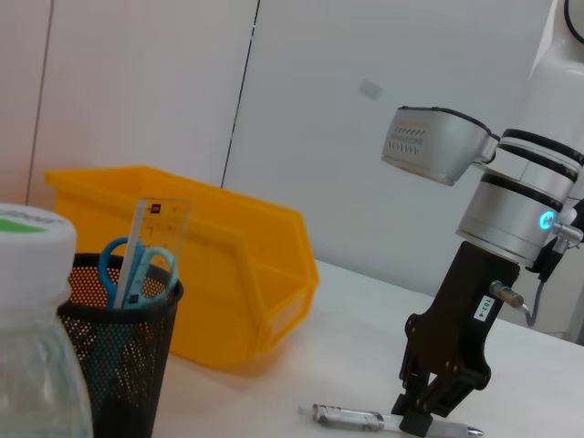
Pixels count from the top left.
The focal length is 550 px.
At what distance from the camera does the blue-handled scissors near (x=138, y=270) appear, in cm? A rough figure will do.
29 cm

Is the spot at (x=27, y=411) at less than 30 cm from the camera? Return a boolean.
true

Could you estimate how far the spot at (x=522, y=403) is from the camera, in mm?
519 mm

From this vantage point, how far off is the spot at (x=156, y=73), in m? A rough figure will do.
0.65 m

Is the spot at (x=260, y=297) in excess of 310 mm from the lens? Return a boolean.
true

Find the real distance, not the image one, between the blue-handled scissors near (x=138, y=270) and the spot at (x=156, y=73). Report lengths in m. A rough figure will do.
0.42 m

